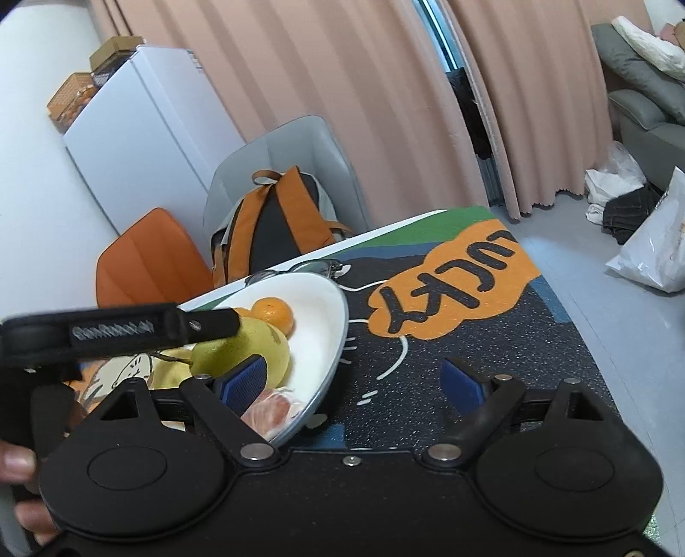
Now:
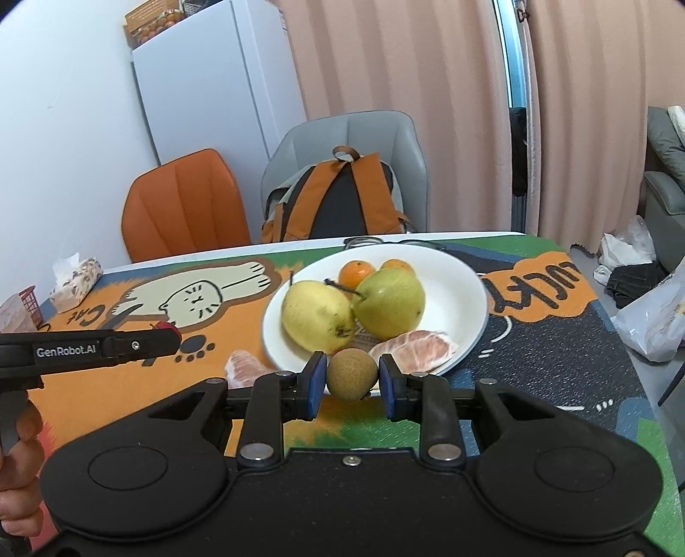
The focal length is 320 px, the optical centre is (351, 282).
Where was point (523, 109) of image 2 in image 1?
[462, 69]
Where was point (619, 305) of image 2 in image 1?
[620, 241]
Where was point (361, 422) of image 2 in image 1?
hidden
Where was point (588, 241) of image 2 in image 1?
[572, 183]
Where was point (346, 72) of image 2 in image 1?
[270, 89]
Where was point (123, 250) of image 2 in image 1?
hidden
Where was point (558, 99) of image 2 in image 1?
[493, 46]
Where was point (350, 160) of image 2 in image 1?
[273, 182]
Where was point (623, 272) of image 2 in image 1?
[615, 205]
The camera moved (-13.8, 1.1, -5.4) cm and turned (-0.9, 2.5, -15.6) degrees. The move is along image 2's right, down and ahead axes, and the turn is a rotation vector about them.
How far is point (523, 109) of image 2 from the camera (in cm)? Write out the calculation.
In image 1: (462, 69)
Lens distortion: too large to triangulate
Depth ≈ 125.2 cm
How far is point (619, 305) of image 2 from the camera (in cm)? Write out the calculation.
In image 1: (620, 241)
Lens distortion: too large to triangulate
Depth ≈ 112.6 cm
